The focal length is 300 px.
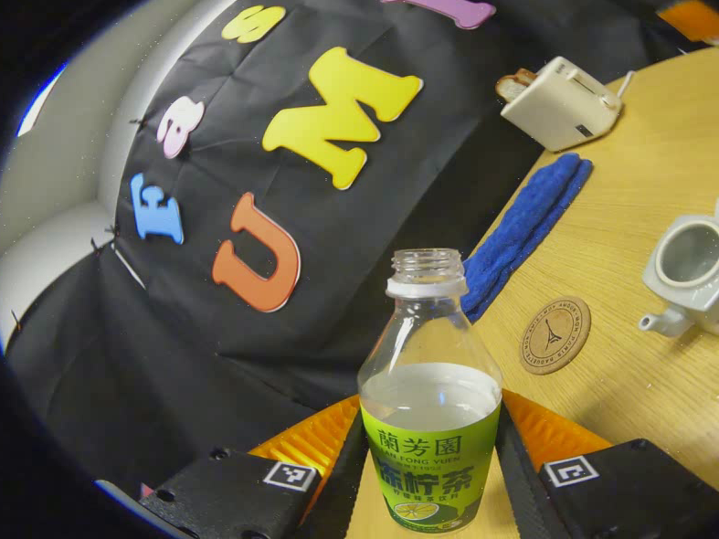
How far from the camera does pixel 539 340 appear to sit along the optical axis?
0.238m

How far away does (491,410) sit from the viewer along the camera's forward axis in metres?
0.089

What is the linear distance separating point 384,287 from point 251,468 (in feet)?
1.973

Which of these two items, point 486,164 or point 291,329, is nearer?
point 486,164

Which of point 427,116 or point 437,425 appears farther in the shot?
point 427,116

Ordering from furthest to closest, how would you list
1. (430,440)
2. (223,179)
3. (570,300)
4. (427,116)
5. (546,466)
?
(223,179) → (427,116) → (570,300) → (430,440) → (546,466)

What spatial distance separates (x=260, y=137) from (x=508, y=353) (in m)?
0.721

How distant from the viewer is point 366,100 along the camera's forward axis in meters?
0.547

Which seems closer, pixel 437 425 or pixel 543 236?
pixel 437 425

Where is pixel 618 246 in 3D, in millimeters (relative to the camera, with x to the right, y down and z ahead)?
(243, -28, 196)

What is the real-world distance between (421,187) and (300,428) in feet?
1.839

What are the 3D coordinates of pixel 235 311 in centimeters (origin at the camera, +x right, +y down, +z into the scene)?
(-37.3, 13.3, 80.4)

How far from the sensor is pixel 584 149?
0.341 meters

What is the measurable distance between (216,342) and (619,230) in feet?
3.334

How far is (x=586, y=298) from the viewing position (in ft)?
0.692

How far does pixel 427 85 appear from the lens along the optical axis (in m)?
0.508

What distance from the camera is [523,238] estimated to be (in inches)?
14.17

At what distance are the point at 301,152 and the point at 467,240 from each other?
17.17 inches

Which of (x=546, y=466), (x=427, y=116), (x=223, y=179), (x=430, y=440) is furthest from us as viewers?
(x=223, y=179)

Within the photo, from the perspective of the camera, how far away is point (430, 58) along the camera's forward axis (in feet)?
1.553

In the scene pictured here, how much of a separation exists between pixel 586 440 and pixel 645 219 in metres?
0.247

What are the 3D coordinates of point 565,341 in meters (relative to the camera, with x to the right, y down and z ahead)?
(0.178, 0.073, 0.203)

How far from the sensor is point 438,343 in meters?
0.097
